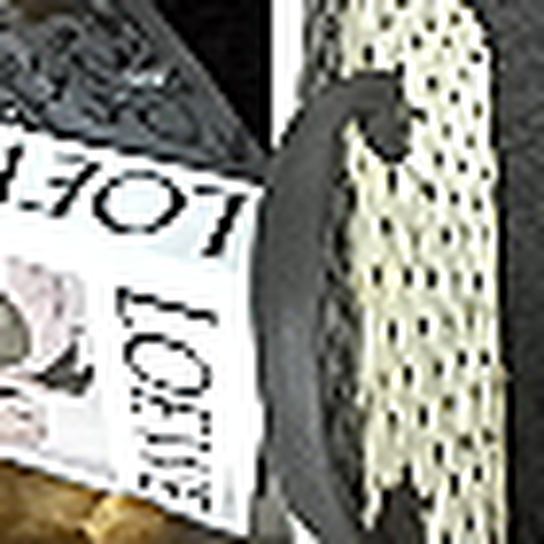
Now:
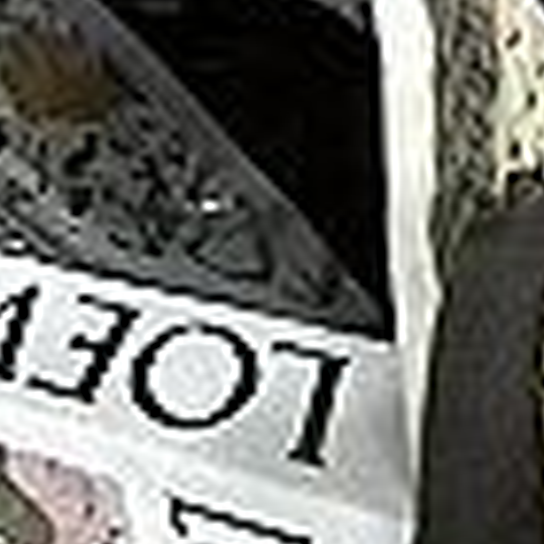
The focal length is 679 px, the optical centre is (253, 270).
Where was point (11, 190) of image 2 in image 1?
[10, 65]
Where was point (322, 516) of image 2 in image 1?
[218, 290]
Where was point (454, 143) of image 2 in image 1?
[313, 33]
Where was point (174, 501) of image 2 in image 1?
[121, 290]
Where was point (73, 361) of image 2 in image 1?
[51, 193]
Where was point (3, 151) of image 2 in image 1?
[7, 34]
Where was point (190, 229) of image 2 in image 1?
[141, 99]
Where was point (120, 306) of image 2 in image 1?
[86, 159]
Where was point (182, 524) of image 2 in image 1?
[128, 315]
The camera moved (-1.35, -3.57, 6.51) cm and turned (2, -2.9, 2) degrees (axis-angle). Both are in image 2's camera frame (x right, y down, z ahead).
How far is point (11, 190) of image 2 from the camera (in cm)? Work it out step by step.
Match in image 1: (10, 65)
Lens distortion: small
With the camera's turn undone = (10, 65) rotated by (-2, 2.9, -2) degrees = (44, 102)
Parallax in y = 102 - 190 = -88 px
Pixels from centre = 102 - 270 = -168 px
Depth = (focal length * move down - pixels from centre * move ahead) / parallax = (679 * (-3.57) - (-168) * 6.51) / (-88) = (-2424.03 - (-1093.68)) / (-88) = -1330.35 / (-88) = 15.1 cm
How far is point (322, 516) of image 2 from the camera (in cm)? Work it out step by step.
Match in image 1: (218, 290)
Lens distortion: small
With the camera's turn undone = (218, 290) rotated by (-2, 2.9, -2) degrees = (253, 314)
Parallax in y = 314 - 516 = -202 px
Pixels from centre = 314 - 270 = 44 px
Depth = (focal length * move down - pixels from centre * move ahead) / parallax = (679 * (-3.57) - 44 * 6.51) / (-202) = (-2424.03 - 286.44) / (-202) = -2710.47 / (-202) = 13.4 cm
